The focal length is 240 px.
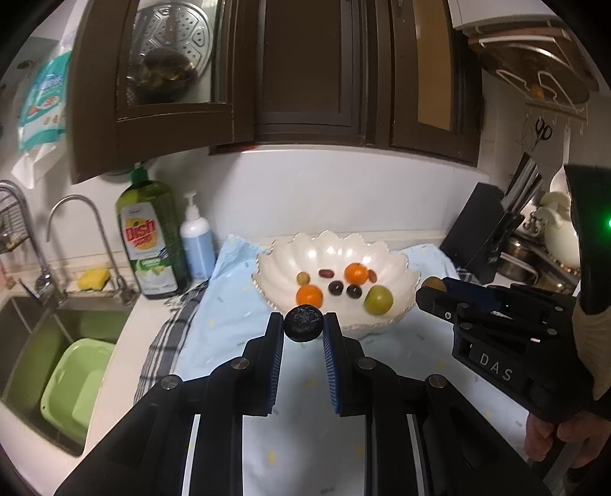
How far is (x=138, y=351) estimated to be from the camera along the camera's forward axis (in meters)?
0.28

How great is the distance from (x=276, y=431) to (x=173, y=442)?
221 mm

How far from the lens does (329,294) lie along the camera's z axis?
16.63 inches

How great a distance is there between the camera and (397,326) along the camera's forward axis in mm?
352

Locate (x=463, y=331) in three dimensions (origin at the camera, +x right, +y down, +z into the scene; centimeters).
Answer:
(7.8, 4.0, 9.1)

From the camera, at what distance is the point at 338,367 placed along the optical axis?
0.07 m

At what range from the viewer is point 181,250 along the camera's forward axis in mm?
399

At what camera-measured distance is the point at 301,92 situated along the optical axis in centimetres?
50.7

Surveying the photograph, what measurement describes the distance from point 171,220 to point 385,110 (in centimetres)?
52.9

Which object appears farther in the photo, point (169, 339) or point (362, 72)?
point (362, 72)

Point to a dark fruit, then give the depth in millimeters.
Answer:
(303, 323), 118 millimeters

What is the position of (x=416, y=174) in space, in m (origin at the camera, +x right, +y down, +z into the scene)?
(0.265, -0.179, 0.501)

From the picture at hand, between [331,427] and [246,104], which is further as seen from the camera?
[246,104]

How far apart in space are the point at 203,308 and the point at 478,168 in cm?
85.9

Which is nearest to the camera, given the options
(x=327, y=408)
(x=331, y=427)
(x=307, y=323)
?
(x=307, y=323)

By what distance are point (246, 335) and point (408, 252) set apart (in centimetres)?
42.7

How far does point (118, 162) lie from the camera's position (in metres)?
0.19

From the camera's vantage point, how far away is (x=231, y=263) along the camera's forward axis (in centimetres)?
47.3
